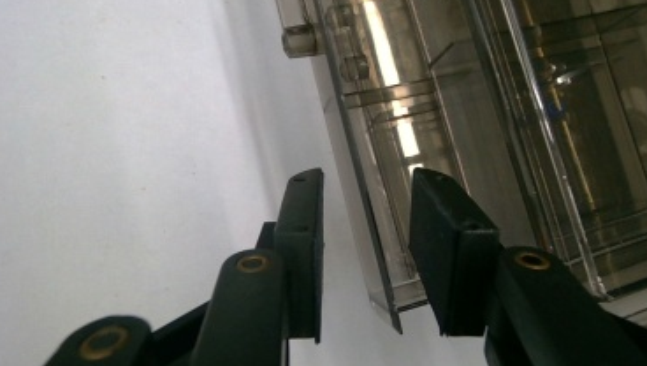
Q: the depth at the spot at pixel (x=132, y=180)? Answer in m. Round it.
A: 0.17 m
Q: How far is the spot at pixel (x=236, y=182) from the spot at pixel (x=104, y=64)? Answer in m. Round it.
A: 0.08 m
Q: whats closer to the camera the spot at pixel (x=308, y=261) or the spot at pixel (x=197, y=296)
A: the spot at pixel (x=308, y=261)
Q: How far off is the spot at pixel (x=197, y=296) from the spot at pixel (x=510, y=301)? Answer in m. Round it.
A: 0.14 m
